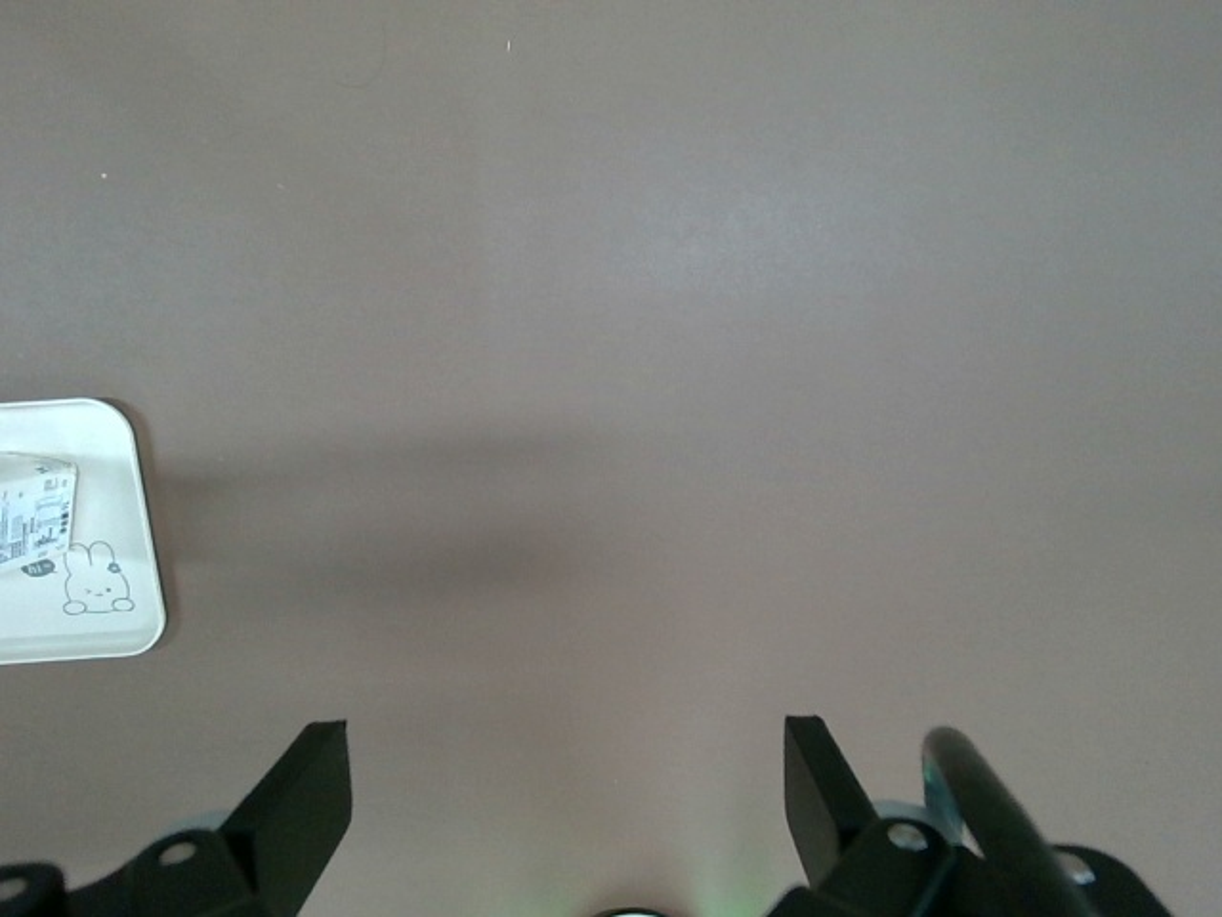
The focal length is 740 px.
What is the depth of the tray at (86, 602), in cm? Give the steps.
True size ≈ 22.3 cm
Opposite edges: (83, 400), (83, 658)
Size in pixels = 658 − 400 = 258 px
Distance from the camera = focal length × true size / size in pixels = 740 × 22.3 / 258 = 64.0 cm
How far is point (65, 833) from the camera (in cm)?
66.9
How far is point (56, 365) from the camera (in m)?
0.591
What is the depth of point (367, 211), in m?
0.574
